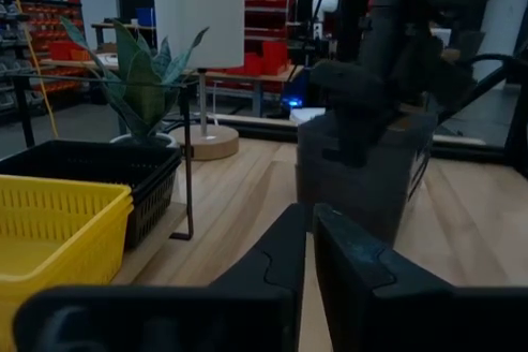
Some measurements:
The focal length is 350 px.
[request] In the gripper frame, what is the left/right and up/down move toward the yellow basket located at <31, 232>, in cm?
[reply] left 22.1 cm / down 9.7 cm
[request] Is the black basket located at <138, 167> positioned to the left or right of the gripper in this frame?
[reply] left
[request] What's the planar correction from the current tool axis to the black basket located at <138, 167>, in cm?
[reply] left 17.3 cm / down 8.2 cm
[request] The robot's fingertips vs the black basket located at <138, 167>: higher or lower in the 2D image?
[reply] lower
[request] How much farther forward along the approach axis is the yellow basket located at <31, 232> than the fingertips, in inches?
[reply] 6.0 in
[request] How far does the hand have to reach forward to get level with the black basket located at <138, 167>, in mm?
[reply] 265 mm
